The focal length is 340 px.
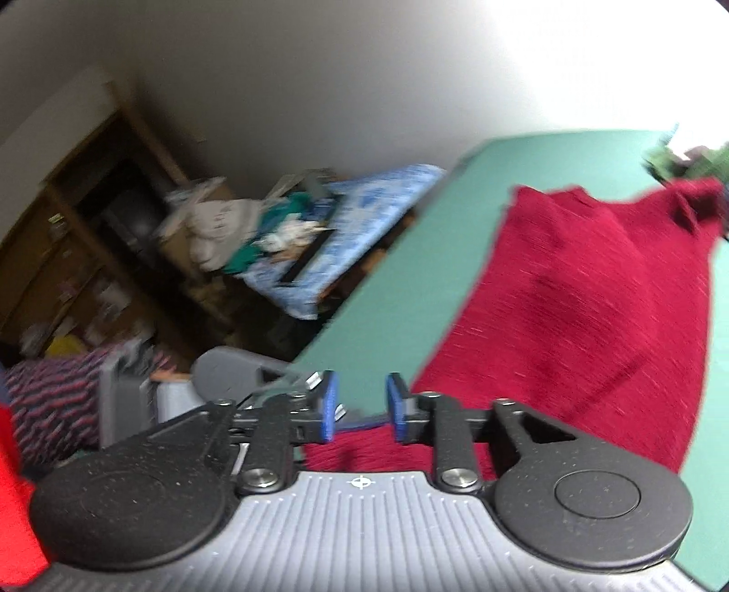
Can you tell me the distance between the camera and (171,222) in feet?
3.920

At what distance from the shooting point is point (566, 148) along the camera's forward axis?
1.532ft

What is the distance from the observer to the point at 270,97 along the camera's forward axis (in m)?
0.965

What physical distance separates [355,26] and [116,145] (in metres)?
3.012

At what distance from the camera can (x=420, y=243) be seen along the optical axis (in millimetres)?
511

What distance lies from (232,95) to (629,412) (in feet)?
4.645

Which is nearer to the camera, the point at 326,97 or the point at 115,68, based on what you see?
the point at 326,97

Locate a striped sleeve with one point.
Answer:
(50, 401)

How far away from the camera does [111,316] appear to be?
2.152 meters

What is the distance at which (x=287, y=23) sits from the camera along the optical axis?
671 millimetres

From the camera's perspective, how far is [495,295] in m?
0.317

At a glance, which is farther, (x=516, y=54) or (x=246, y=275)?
(x=246, y=275)

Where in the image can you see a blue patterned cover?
(365, 205)

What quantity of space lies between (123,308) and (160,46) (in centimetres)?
195.0

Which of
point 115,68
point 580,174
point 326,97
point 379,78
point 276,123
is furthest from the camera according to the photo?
point 115,68

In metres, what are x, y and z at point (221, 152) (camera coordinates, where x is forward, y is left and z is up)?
(1.490, 0.708, 0.718)

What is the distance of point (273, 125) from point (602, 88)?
1045mm

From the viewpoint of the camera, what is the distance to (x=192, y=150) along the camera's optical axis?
1.709m

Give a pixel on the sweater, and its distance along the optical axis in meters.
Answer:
[592,296], 0.250 meters

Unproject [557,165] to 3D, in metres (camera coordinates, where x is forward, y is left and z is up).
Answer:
(0.451, -0.312, 0.208)
